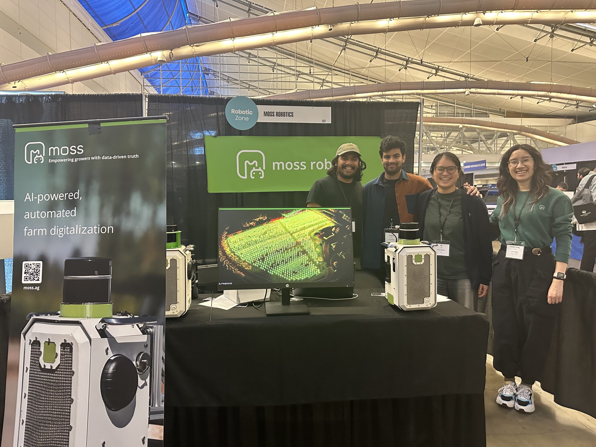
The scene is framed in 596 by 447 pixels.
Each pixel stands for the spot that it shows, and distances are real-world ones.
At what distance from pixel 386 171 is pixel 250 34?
4733mm

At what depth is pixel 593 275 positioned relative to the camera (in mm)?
2123

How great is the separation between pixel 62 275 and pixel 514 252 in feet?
7.87

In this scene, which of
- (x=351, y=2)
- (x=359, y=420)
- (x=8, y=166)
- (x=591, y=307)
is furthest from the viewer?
(x=351, y=2)

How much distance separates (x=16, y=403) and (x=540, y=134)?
15604 millimetres

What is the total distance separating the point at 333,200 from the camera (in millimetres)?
2768

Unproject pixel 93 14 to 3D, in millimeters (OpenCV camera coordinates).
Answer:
(-4256, -4358, 7523)

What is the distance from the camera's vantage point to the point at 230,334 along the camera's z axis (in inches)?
65.0

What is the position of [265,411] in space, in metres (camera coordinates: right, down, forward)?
(-0.15, 0.88, 1.68)

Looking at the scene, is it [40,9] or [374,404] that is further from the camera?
[40,9]

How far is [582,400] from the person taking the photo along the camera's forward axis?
2.16 meters

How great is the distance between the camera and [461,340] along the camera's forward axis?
5.70ft

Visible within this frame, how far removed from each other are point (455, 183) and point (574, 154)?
620 centimetres

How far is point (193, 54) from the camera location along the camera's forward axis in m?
6.61

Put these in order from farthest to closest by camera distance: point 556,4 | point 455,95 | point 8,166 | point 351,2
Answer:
point 455,95 → point 351,2 → point 556,4 → point 8,166

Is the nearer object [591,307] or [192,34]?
[591,307]

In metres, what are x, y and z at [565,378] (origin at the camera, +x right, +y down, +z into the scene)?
(1.65, 0.96, 2.22)

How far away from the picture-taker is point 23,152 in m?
1.23

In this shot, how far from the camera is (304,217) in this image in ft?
6.26

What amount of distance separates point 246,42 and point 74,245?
6.24 metres

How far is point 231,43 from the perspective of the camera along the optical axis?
6.50 metres

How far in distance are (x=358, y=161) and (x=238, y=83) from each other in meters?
13.8

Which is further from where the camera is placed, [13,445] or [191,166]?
[191,166]
